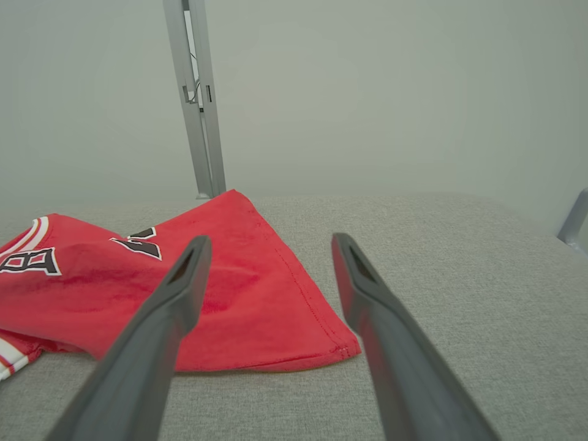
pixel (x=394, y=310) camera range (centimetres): 8.1
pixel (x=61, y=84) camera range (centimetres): 62.7
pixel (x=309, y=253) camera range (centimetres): 35.0
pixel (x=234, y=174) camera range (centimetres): 76.5
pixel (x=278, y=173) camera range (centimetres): 76.9
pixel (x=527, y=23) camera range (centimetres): 63.3
